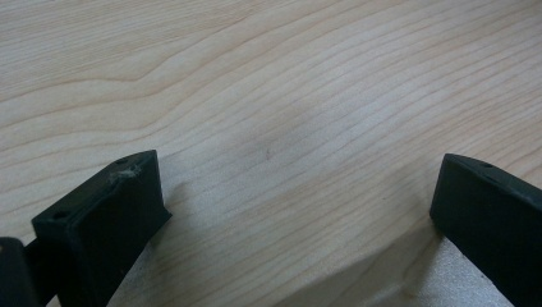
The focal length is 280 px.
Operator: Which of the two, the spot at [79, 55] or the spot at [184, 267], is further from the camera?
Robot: the spot at [79, 55]
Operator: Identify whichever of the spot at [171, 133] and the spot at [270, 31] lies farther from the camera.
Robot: The spot at [270, 31] is the more distant one.
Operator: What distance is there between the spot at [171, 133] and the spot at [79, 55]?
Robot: approx 2.5 inches
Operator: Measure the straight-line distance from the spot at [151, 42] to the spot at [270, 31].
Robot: roughly 2.2 inches
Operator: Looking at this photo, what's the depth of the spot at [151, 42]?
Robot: It's 5.1 inches away.
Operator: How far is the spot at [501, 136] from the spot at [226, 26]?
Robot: The distance is about 5.1 inches.
